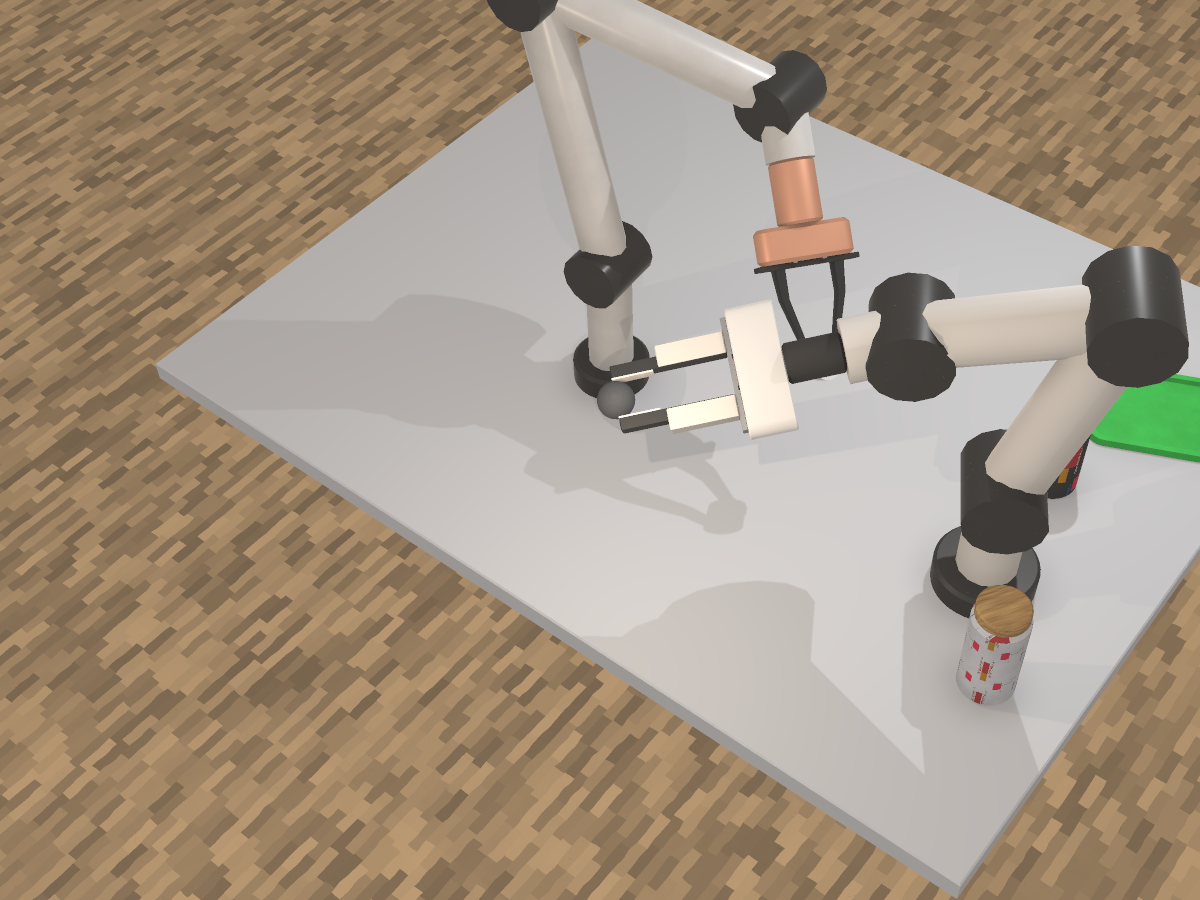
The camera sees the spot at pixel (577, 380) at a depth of 2.06m.
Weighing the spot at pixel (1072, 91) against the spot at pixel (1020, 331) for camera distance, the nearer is the spot at pixel (1020, 331).
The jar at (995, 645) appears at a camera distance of 1.66m.
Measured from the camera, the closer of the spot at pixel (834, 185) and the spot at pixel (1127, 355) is the spot at pixel (1127, 355).
